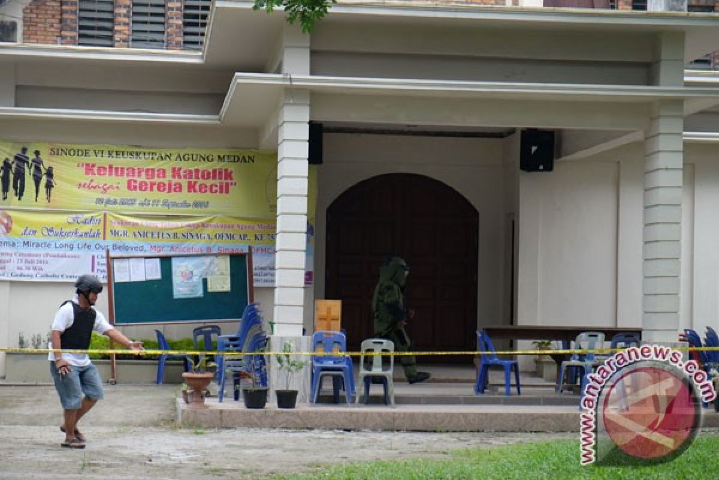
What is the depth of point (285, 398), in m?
14.31
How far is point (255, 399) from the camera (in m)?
14.21
